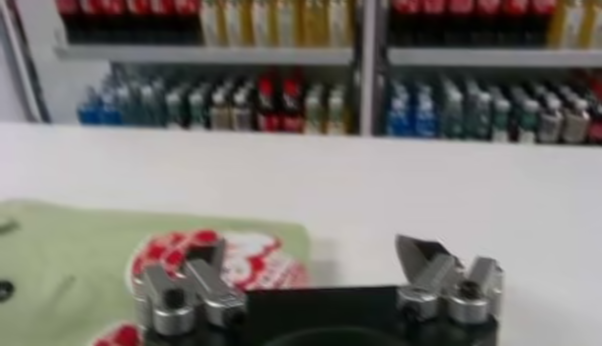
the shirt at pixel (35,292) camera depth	30.4 cm
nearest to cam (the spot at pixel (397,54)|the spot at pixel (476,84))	the spot at pixel (397,54)
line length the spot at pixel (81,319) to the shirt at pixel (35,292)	4.6 cm
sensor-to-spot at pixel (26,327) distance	28.0 cm
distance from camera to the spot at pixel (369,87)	114.8 cm
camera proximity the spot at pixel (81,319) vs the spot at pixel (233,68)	the spot at pixel (81,319)
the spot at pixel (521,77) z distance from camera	139.1 cm
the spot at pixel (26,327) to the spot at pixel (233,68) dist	135.1 cm
